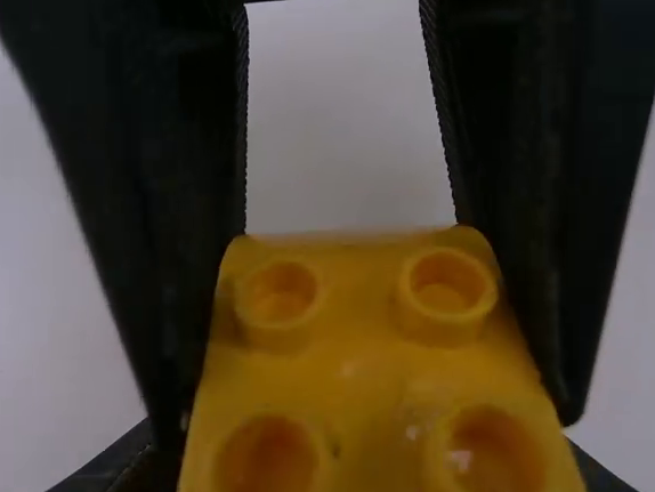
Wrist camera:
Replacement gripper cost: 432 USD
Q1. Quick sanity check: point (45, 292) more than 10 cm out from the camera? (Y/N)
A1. Y

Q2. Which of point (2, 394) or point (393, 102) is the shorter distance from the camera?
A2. Point (2, 394)

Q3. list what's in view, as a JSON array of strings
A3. ["yellow studded brick", "black gripper fingers", "plain pale surface"]

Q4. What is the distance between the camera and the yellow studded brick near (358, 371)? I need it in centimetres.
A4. Around 4.8 cm

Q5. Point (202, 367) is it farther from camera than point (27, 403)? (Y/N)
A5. N

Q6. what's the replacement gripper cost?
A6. The replacement gripper costs 432 USD.

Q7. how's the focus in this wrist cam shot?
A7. Soft, blurry up close

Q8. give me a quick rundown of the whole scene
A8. Two black gripper fingers come down from the top of the frame on either side of a yellow toy brick with hollow round studs. The brick fills much of the lower part of the view, and the background is a plain pale grey surface.

